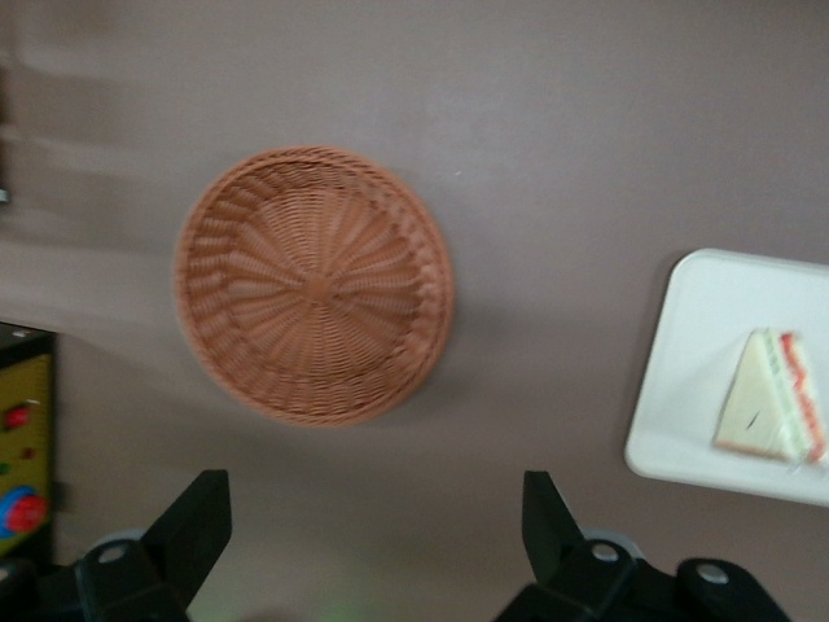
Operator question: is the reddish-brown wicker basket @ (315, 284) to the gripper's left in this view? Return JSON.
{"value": true}
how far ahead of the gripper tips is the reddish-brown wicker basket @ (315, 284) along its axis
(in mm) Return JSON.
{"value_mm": 406}
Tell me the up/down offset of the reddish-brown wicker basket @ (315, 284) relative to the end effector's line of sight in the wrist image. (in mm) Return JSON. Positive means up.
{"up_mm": 23}
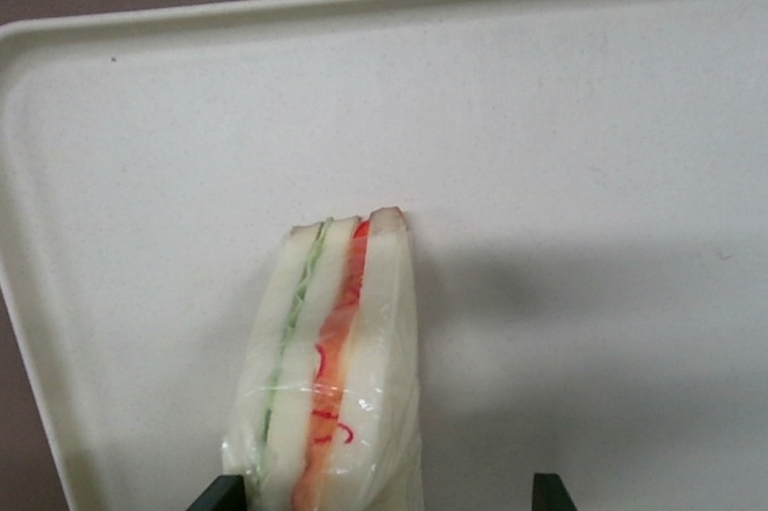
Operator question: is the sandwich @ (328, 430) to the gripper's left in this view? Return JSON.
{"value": true}
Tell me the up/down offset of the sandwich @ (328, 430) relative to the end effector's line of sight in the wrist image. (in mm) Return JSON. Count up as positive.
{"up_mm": 26}
